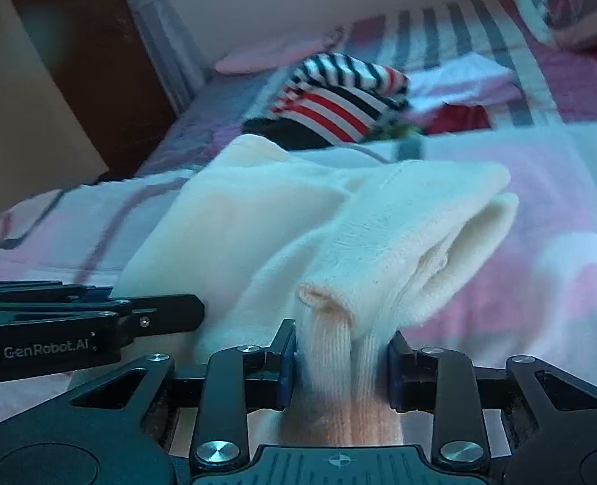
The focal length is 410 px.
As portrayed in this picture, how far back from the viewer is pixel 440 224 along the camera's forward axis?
0.436ft

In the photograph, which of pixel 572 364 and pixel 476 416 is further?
pixel 572 364

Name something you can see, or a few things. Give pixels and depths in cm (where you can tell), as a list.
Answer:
- dark wardrobe (62, 14): 174.0 cm
- white garment (385, 236)

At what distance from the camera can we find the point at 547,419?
5.8cm

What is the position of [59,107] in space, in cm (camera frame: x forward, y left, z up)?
(220.3, 152.5, 82.8)

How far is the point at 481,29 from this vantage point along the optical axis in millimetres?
1121

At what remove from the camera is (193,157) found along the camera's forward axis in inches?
46.28

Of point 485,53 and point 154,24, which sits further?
point 154,24

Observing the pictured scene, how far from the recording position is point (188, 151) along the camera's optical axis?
1214 mm

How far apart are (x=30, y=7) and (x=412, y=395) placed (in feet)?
8.740

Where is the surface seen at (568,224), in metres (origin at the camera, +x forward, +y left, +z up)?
(0.221, -0.169, 0.011)

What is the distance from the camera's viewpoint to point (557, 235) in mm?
219

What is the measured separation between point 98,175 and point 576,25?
8.751ft

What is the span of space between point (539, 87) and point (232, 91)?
106.3cm

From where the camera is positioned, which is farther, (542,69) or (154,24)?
(154,24)

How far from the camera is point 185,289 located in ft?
0.588

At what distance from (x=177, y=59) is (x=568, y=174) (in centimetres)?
189.3

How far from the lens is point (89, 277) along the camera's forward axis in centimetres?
39.2
